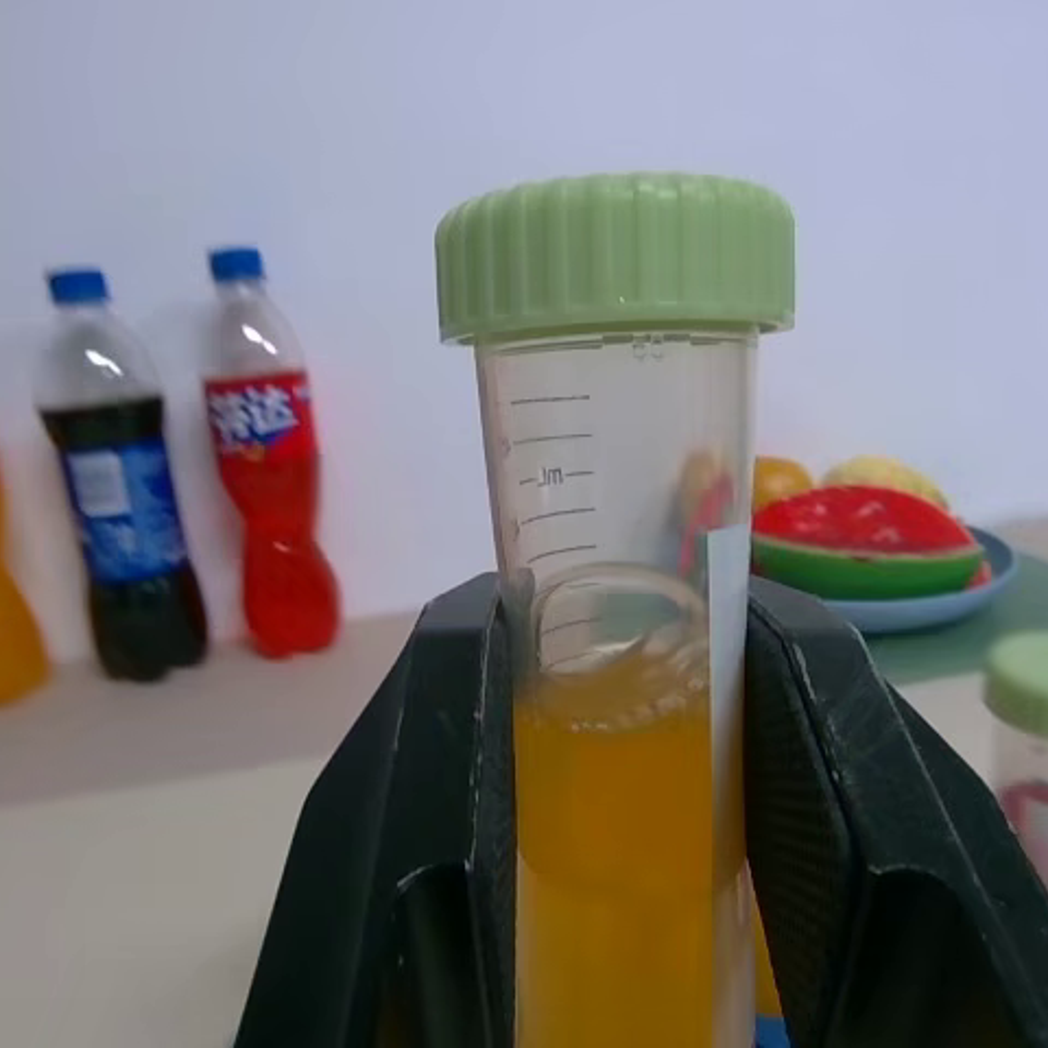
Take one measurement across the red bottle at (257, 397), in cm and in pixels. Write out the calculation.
Real size ≈ 24.3 cm
Endpoints: (233, 250), (300, 650)
Apparent size = √((300 - 233)² + (650 - 250)²) = 406 px
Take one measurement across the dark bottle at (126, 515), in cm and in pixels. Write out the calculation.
Real size ≈ 23.8 cm
Endpoints: (69, 271), (164, 672)
Apparent size = √((164 - 69)² + (672 - 271)²) = 412 px
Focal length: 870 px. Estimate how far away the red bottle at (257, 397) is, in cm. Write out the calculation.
Distance = focal length × real size / apparent size = 870 × 24.3 / 406 = 52.1 cm
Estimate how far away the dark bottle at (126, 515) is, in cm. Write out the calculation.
Distance = focal length × real size / apparent size = 870 × 23.8 / 412 = 50.3 cm
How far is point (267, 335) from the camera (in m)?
0.512
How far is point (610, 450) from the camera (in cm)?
7.7
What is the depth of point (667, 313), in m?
0.071
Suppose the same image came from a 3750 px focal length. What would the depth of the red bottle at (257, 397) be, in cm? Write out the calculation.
Distance = focal length × real size / apparent size = 3750 × 24.3 / 406 = 224.4 cm
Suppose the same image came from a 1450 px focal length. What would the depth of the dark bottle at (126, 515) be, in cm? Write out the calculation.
Distance = focal length × real size / apparent size = 1450 × 23.8 / 412 = 83.8 cm
